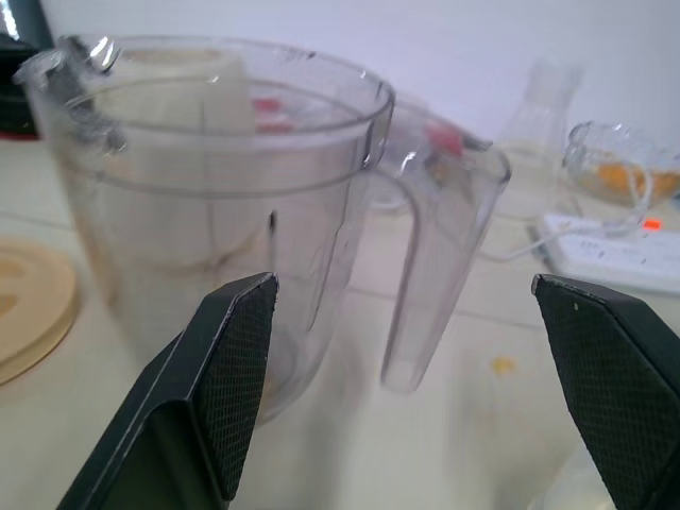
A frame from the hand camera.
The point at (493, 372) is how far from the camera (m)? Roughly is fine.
approximately 0.28m
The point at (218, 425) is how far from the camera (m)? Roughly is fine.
approximately 0.06m
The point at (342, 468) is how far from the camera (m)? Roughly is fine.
approximately 0.22m
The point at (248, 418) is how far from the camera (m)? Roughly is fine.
approximately 0.08m
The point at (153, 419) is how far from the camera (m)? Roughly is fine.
approximately 0.05m
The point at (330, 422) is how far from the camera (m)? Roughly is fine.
approximately 0.24m
